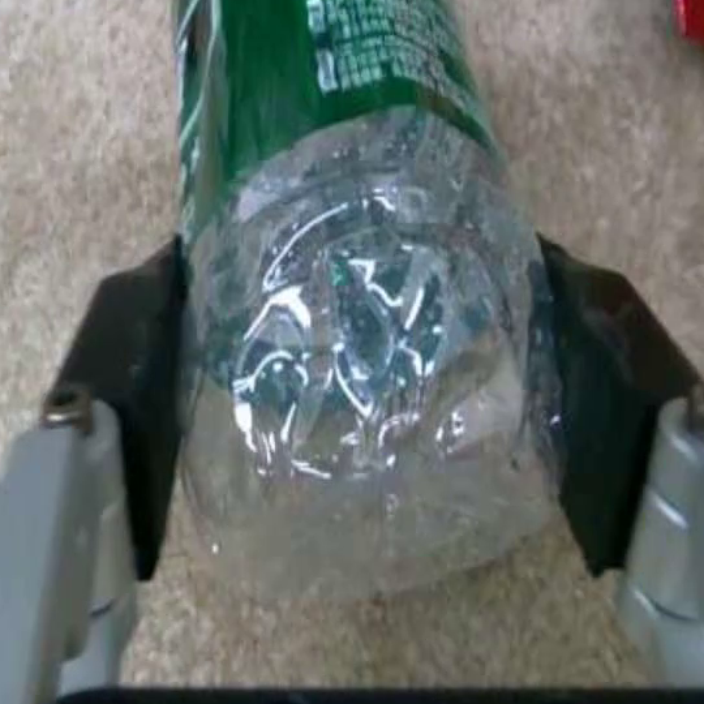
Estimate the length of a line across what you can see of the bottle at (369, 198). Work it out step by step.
Real span ≈ 5.5 cm
Edges: (181, 203), (510, 196)
Span in the image = √((510 - 181)² + (203 - 196)²) = 329 px
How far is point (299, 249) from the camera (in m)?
0.092
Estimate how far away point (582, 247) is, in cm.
12.6
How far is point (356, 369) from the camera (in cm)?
8.7
